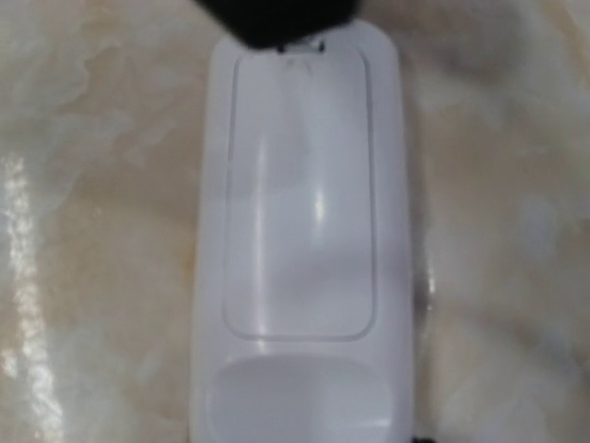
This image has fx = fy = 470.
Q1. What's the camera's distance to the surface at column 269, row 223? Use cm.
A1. 8.7 cm.

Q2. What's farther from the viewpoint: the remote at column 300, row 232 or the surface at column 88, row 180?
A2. The surface at column 88, row 180.

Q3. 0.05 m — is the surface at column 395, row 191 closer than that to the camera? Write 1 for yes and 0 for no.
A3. 0

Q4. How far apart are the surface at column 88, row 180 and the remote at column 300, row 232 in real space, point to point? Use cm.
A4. 6.1 cm.

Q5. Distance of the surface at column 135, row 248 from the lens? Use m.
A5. 0.109 m.

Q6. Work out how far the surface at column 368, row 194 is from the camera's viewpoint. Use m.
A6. 0.090 m.

